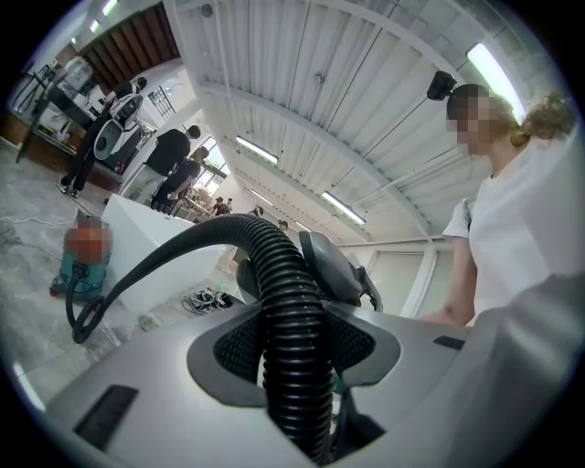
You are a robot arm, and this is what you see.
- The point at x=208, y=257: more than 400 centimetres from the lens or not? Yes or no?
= No.
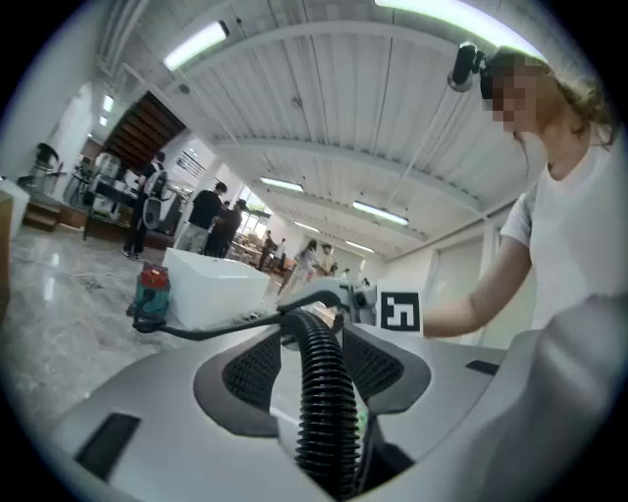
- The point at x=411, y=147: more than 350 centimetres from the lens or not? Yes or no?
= No.
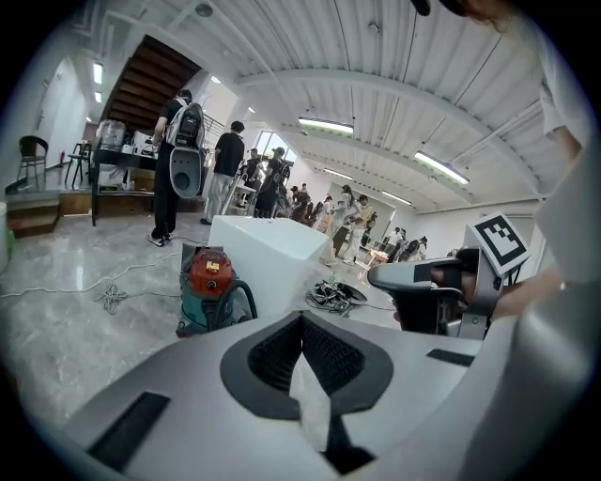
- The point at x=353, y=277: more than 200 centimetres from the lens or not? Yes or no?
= Yes.
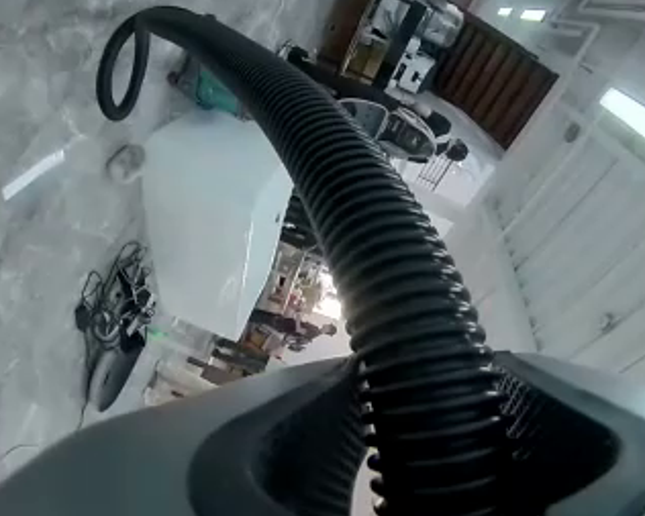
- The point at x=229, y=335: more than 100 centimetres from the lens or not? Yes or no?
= Yes.
